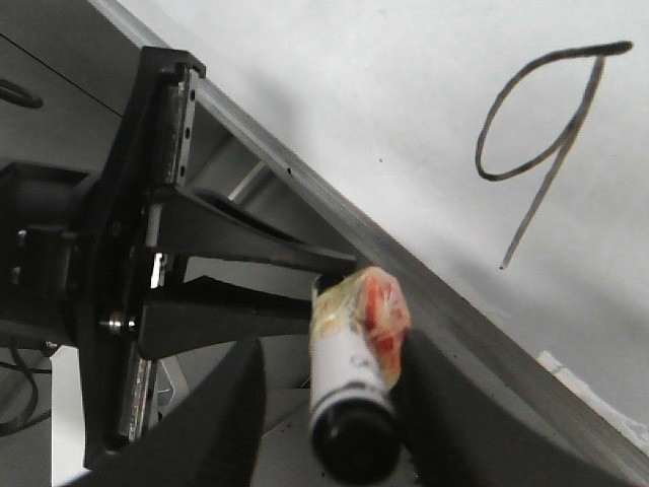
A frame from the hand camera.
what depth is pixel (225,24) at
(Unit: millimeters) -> 277mm
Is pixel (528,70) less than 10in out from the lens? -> Yes
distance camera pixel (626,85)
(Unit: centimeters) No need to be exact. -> 14cm
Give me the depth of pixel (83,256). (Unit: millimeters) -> 157mm
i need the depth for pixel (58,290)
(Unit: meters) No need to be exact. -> 0.16m
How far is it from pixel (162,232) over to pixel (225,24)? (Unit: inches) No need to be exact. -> 6in
